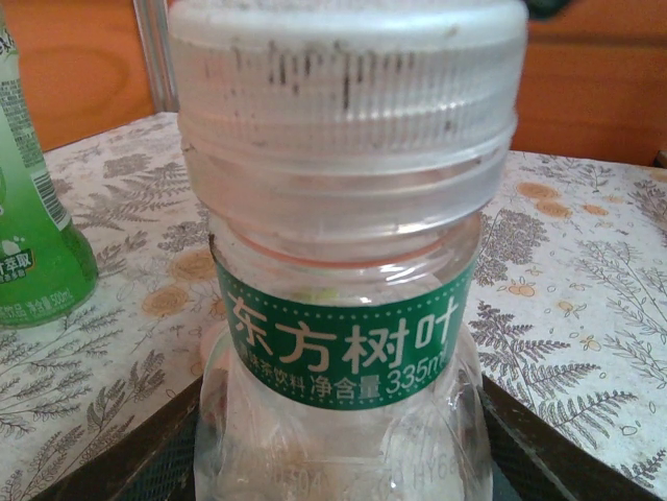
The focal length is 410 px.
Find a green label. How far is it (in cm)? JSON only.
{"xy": [339, 344], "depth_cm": 6.2}
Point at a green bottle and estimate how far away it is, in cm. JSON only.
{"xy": [26, 240], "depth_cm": 21.0}
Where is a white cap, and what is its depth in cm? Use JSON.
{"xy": [344, 63], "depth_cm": 4.8}
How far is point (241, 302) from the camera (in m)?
0.066
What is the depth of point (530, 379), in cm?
20.4
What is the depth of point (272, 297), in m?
0.061
